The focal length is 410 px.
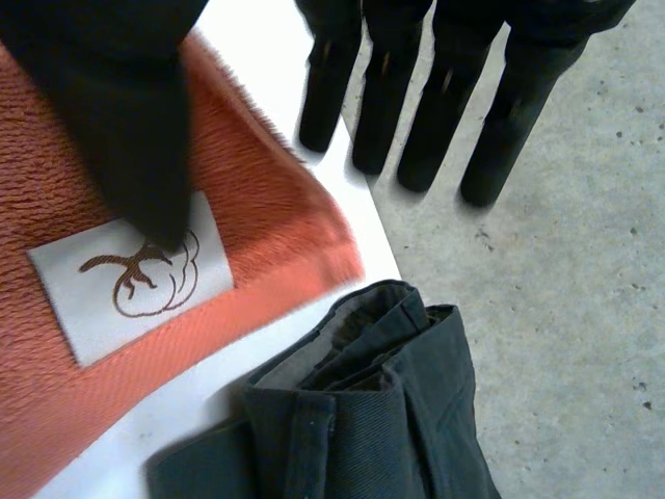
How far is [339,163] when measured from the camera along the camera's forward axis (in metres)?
0.416

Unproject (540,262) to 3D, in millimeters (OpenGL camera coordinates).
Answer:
(235, -18, -453)

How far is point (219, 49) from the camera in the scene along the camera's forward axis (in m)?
0.251

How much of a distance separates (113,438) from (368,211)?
37.6 cm

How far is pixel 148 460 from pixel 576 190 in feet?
1.497

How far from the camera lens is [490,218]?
463mm

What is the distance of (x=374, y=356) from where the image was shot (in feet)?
0.671

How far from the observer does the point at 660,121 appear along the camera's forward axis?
395 millimetres

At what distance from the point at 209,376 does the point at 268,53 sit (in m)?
0.266

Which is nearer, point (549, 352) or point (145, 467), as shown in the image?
point (145, 467)

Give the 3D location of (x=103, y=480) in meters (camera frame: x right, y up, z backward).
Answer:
(-0.062, -0.065, -0.112)

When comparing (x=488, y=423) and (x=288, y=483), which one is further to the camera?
(x=488, y=423)

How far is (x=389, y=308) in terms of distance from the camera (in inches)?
9.90

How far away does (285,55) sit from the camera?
0.366m

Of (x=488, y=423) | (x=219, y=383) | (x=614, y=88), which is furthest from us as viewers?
(x=488, y=423)

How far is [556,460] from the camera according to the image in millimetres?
481

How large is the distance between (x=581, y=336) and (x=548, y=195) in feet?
0.527

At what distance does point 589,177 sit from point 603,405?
0.255 metres

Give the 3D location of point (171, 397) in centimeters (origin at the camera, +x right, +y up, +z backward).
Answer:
(-5.4, -5.2, -14.1)

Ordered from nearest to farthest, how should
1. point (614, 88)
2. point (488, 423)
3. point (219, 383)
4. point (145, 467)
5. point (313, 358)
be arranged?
point (145, 467) < point (219, 383) < point (313, 358) < point (614, 88) < point (488, 423)

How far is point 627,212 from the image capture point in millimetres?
417
